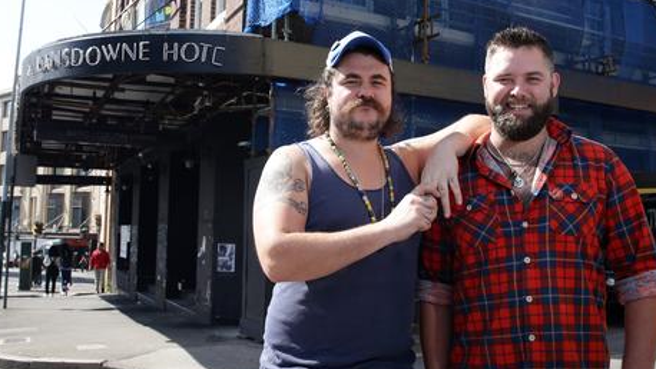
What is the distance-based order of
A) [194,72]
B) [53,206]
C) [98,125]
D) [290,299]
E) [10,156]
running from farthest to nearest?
[53,206] → [10,156] → [98,125] → [194,72] → [290,299]

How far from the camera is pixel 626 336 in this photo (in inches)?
83.9

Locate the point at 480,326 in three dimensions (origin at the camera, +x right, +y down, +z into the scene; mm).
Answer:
(502, 470, 2167)

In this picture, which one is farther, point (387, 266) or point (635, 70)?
point (635, 70)

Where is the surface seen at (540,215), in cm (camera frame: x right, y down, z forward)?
(70, 10, 216)

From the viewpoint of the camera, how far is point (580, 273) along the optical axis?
83.1 inches

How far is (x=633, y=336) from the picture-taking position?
6.91 feet

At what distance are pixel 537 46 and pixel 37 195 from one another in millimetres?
68704

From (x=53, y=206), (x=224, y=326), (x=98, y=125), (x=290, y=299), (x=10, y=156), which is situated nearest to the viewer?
(x=290, y=299)

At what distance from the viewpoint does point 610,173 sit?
2235 mm

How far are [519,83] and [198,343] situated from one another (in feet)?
30.6

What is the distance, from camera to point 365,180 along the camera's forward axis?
2.26 metres

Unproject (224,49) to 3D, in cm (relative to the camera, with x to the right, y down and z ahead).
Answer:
(-150, -197, 989)

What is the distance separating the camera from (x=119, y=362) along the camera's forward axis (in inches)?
357

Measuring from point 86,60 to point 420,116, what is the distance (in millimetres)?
5504

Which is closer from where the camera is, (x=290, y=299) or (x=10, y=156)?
(x=290, y=299)

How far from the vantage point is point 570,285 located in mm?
2099

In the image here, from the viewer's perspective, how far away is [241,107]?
11.1m

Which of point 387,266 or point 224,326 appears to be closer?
point 387,266

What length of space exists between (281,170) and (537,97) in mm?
895

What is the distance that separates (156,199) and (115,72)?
873cm

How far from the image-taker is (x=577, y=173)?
2219 millimetres

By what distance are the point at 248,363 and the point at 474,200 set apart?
723 centimetres
